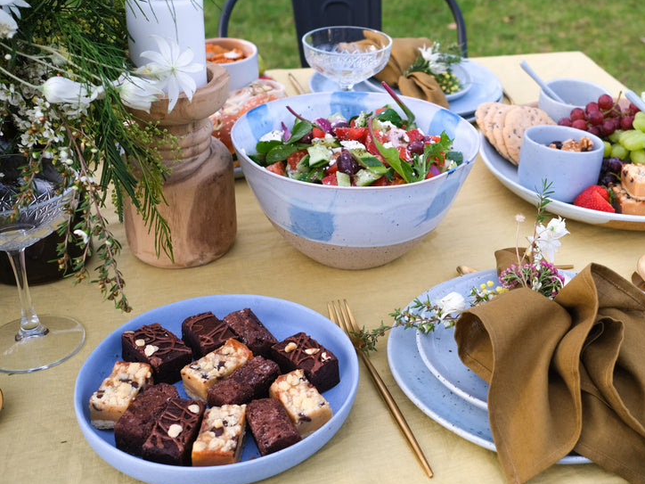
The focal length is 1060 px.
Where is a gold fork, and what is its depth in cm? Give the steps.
Position in the image: (352, 330)
Edges: (334, 302), (430, 476)
Span in the image = sqrt((430 - 334)^2 + (476 - 302)^2) = 199 px
True span ≈ 17.0 cm
Depth = focal length * true span / span in the image = 1060 * 17.0 / 199 = 90.6 cm
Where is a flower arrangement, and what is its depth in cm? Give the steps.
Position in the image: (509, 278)
Edges: (367, 349), (569, 233)
Span in the image = sqrt((569 - 367)^2 + (349 - 233)^2) = 233 px
True span ≈ 19.4 cm
Depth = focal length * true span / span in the image = 1060 * 19.4 / 233 = 88.3 cm
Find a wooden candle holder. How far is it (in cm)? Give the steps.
Position in the image: (190, 182)
Edges: (181, 267), (208, 63)
Span in the image = sqrt((208 - 181)^2 + (267 - 63)^2) = 206 px
True span ≈ 18.7 cm
Depth = focal length * true span / span in the image = 1060 * 18.7 / 206 = 96.2 cm
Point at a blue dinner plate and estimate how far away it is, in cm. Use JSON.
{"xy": [466, 388], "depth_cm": 82.6}
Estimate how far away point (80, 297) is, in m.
0.94
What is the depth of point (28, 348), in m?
0.87
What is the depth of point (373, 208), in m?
0.92
